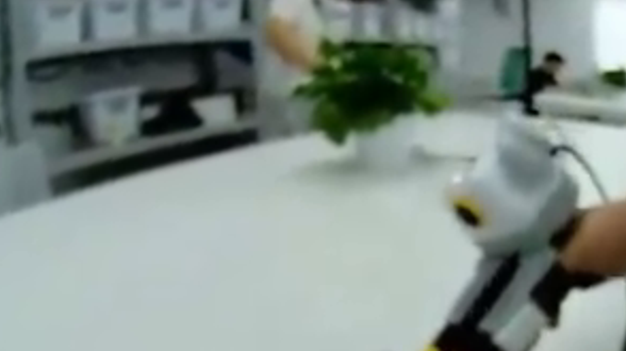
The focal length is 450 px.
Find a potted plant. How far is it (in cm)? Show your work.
Position in the image: (367, 92)
Edge pixels: (339, 146), (403, 45)
Span in the image = sqrt((403 - 339)^2 + (146 - 45)^2) = 120 px
True span: about 27.2 cm
Distance from the camera = focal length * true span / span in the image = 450 * 27.2 / 120 = 102.0 cm
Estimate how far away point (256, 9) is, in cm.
242.6
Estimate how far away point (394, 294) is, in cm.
48.5
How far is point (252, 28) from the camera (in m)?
2.418
